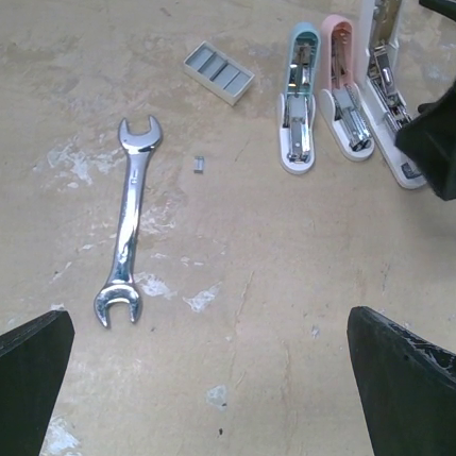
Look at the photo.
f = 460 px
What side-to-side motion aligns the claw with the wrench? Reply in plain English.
I'd say 6.9 centimeters to the left.
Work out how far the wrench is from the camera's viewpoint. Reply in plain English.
Roughly 36.8 centimeters from the viewpoint.
